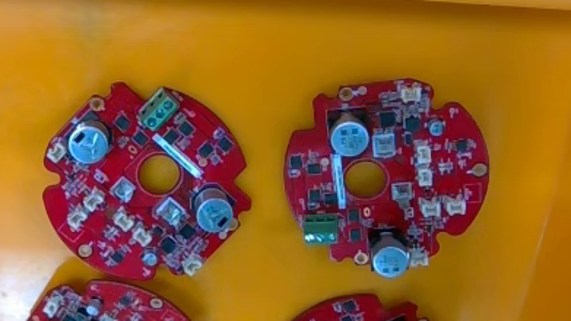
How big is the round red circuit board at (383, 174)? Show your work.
Actual size ~ 8.9 cm
Edges: (332, 256), (431, 100)
Size in pixels = sqrt((431 - 332)**2 + (256 - 100)**2) = 185 px
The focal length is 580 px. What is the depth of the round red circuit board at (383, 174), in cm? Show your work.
Depth = focal length * actual size / size in pixels = 580 * 8.9 / 185 = 27.9 cm
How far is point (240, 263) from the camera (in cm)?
28.7
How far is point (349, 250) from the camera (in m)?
0.277
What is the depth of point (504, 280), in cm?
29.2
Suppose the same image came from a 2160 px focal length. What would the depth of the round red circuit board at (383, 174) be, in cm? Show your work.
Depth = focal length * actual size / size in pixels = 2160 * 8.9 / 185 = 103.9 cm
